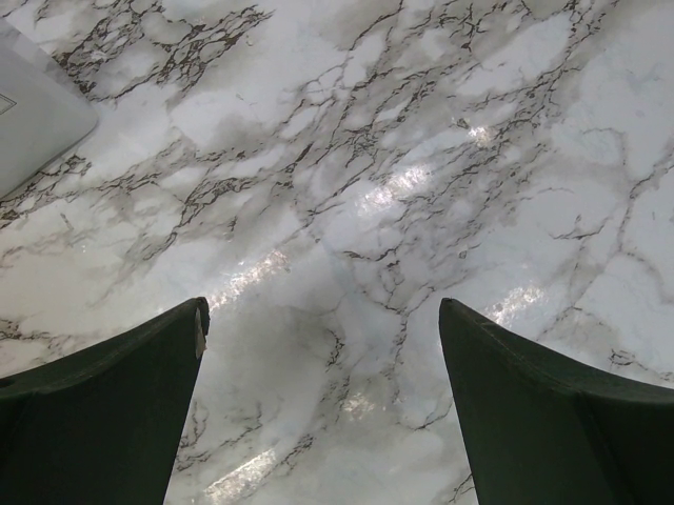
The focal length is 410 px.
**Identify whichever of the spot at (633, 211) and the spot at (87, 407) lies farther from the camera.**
spot at (633, 211)

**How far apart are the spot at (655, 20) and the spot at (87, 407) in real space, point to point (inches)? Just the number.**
12.3

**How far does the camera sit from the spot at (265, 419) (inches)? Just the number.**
8.3

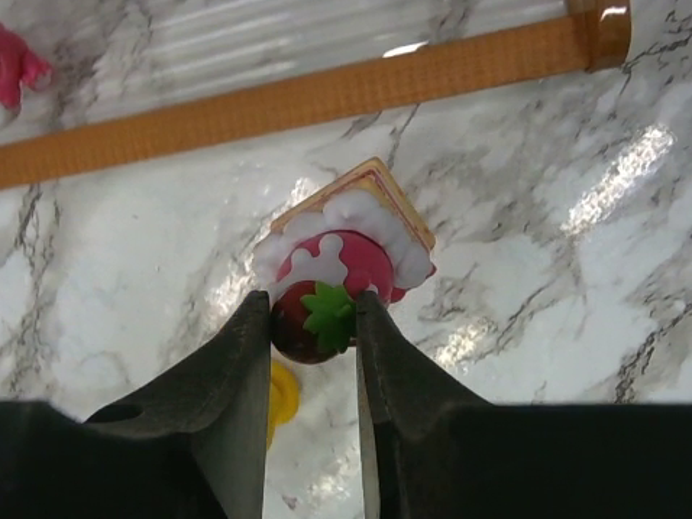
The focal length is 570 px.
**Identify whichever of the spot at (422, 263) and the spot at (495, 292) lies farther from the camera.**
spot at (495, 292)

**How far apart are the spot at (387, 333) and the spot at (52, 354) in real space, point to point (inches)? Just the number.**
10.0

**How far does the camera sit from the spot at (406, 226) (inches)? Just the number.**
7.0

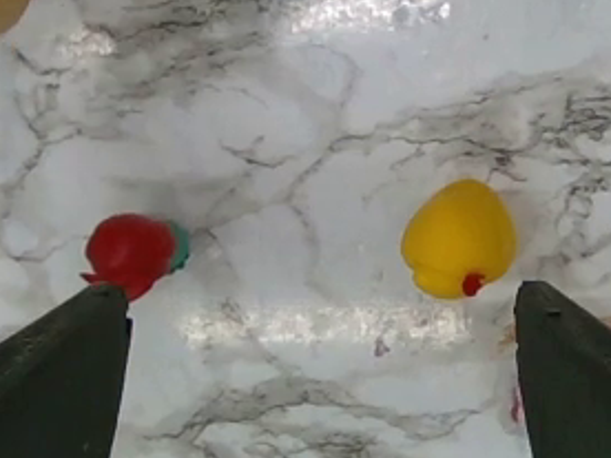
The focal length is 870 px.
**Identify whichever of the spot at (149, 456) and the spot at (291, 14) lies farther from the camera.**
spot at (149, 456)

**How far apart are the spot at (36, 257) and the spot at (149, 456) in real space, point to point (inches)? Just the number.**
4.3

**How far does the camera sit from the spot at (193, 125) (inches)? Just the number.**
15.2

